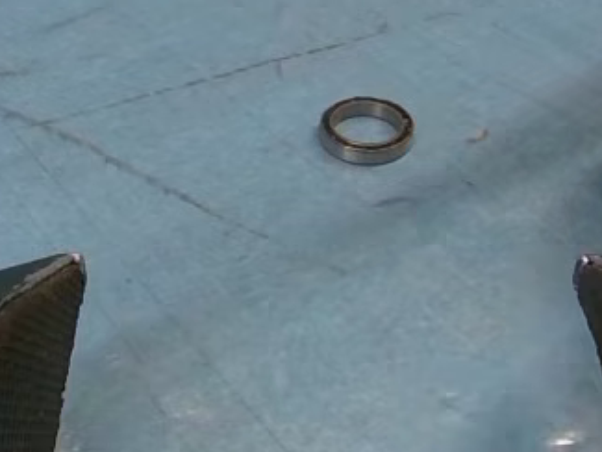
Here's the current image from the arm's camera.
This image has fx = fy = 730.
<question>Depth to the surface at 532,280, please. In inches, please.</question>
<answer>5.4 in</answer>
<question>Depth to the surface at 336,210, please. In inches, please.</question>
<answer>5.9 in</answer>
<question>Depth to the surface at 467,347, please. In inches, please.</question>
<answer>5.0 in</answer>
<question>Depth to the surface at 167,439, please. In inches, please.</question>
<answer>4.5 in</answer>
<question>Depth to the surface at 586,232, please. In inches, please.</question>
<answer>5.8 in</answer>
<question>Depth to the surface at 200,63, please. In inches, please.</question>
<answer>7.3 in</answer>
